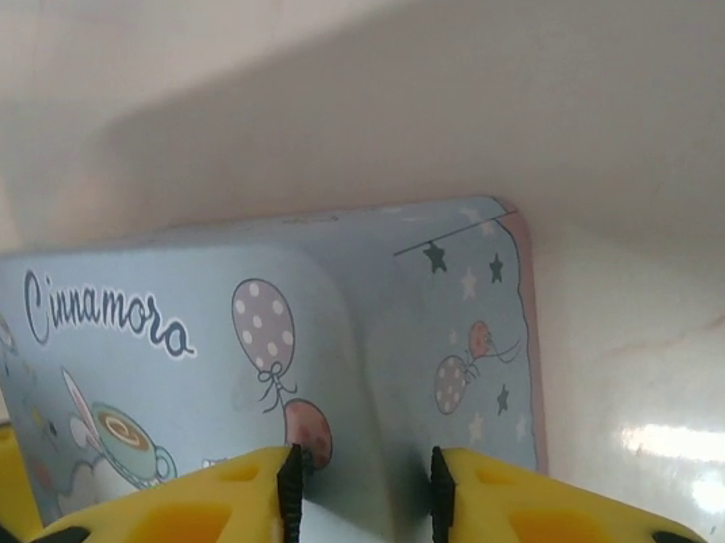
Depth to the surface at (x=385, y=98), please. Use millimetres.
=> 152 mm
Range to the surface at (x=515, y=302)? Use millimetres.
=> 129 mm
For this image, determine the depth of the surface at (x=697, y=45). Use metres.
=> 0.106 m
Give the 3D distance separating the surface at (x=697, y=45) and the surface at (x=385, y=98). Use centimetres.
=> 7.6 cm
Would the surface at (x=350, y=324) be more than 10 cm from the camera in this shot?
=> No
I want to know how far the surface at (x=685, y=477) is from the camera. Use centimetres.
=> 12.6 cm
